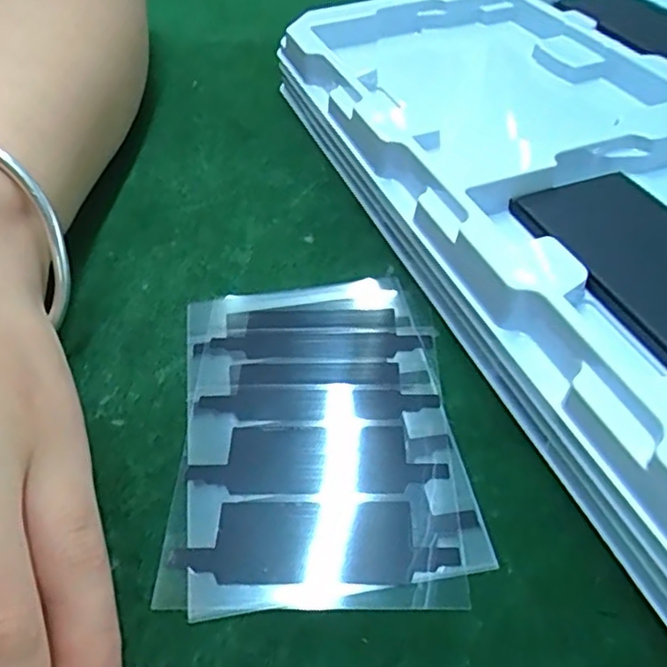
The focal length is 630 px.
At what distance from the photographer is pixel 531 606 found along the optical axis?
0.128m

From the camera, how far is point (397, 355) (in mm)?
174

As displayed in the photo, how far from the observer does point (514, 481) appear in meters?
0.146

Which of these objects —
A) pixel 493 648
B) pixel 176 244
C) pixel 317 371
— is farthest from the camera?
pixel 176 244

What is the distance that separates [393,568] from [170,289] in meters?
0.110

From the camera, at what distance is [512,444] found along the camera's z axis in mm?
154

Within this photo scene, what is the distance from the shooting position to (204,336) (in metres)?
0.181

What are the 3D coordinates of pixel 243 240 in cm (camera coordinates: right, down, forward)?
(-3.1, -3.2, 21.4)

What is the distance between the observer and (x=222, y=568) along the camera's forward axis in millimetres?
135

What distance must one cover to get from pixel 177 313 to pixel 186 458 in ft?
0.170

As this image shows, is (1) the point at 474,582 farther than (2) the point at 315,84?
No

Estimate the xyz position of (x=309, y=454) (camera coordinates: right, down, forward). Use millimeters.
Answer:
(-6, 30, 154)

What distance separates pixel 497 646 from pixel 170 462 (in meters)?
0.084

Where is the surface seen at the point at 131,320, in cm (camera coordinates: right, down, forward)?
(-6.1, -0.4, 18.8)

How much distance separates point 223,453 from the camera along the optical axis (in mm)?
155

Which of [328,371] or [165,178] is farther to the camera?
[165,178]

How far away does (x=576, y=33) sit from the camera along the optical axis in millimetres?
250

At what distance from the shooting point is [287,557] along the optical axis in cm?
13.7

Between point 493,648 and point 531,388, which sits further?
point 531,388

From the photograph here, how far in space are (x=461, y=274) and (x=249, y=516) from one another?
0.265ft

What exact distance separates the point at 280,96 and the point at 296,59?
0.034 metres

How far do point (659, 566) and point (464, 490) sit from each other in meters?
0.042

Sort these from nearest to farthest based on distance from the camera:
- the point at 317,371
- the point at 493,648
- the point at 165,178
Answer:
the point at 493,648
the point at 317,371
the point at 165,178
